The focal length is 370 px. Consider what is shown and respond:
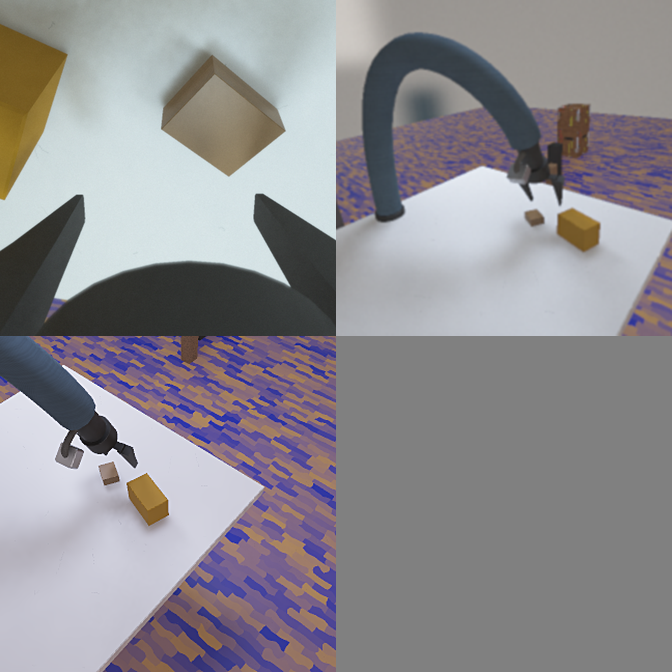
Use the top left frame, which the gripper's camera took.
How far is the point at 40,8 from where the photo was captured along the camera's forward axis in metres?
0.177

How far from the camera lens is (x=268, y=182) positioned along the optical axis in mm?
239

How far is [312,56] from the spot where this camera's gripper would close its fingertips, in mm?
104

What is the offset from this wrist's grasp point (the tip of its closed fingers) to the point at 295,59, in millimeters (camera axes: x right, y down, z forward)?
(64, -74, 6)

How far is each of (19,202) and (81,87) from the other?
0.360 feet

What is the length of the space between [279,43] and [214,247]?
0.157 meters

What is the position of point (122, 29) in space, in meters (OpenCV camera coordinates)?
(-0.023, -0.069, 0.182)

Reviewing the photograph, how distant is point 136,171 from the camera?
0.238 meters

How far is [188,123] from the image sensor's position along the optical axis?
0.187m

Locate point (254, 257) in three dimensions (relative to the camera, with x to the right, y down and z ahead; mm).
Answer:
(67, 69, 286)

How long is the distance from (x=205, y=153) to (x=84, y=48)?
84 mm

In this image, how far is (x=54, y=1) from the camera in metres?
0.174

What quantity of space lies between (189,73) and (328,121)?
0.274 feet

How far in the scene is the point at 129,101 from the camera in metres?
0.206

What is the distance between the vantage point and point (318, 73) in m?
0.193

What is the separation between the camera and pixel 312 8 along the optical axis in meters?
0.173

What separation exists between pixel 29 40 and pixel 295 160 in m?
0.166

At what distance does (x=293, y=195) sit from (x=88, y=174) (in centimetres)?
13.6

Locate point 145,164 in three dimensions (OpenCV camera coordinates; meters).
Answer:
(-0.015, -0.002, 0.234)

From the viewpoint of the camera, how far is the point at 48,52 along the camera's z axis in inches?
7.15
